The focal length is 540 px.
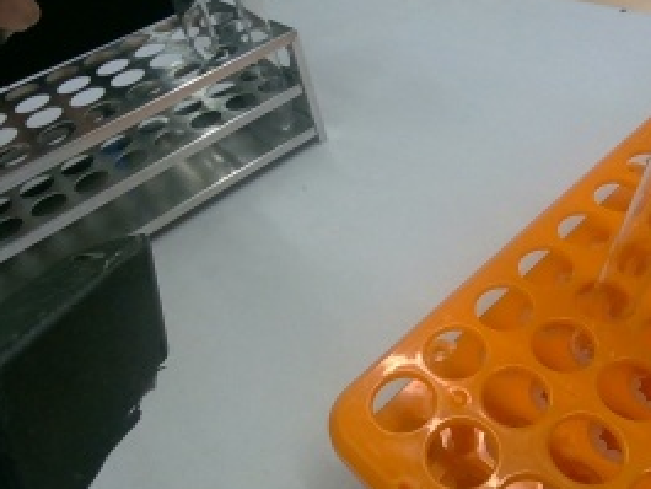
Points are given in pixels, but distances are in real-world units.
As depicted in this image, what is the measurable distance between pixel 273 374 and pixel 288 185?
0.429 ft

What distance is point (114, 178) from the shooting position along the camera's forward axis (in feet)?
0.959

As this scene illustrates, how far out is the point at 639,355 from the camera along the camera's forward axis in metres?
0.142

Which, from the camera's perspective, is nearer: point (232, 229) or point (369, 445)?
point (369, 445)

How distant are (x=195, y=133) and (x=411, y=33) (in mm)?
224

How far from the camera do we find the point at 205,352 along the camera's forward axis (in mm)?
247

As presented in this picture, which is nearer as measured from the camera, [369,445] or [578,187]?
[369,445]

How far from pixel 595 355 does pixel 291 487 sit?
0.377 ft

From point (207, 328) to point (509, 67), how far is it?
267 millimetres

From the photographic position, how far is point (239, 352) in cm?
24.2

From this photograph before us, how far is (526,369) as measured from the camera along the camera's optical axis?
148 mm

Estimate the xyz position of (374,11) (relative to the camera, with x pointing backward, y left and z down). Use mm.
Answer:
(-486, -45, -212)

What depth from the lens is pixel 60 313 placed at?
0.068 m

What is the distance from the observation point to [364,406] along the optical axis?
153mm

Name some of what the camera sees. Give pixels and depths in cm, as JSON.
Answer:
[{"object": "orange rack", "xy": [553, 414], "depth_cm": 13.7}]

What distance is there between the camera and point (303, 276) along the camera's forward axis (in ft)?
0.874

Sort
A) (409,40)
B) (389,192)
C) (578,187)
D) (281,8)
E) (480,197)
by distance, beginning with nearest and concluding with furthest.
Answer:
(578,187), (480,197), (389,192), (409,40), (281,8)

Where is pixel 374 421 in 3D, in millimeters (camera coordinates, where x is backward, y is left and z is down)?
(-149, -14, 50)
